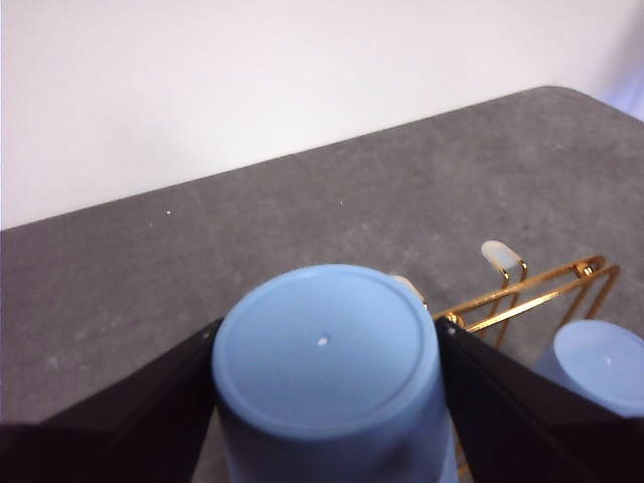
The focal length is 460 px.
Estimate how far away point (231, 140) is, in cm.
62.8
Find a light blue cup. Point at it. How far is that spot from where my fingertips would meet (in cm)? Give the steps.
Where the fingertips would meet: at (329, 334), depth ≈ 13.3 cm
Light blue cup: at (327, 362), depth ≈ 10.3 cm
Ahead = object depth − fingertip depth = 10.3 − 13.3 = -3.0 cm
Right of the fingertips ≈ 0.0 cm
Down from the fingertips ≈ 0.0 cm
Straight-line distance = √(ahead² + right² + down²) = √((-3.0)² + 0.0² + 0.0²) = 3.0 cm
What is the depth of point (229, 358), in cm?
10.8
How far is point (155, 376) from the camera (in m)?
0.096
